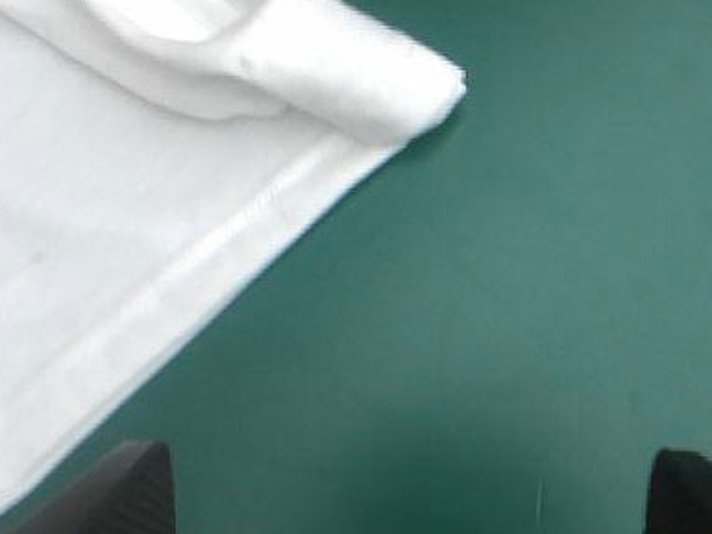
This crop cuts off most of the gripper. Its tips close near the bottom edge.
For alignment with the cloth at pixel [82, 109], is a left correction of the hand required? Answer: yes
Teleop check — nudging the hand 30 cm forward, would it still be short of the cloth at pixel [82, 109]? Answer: no
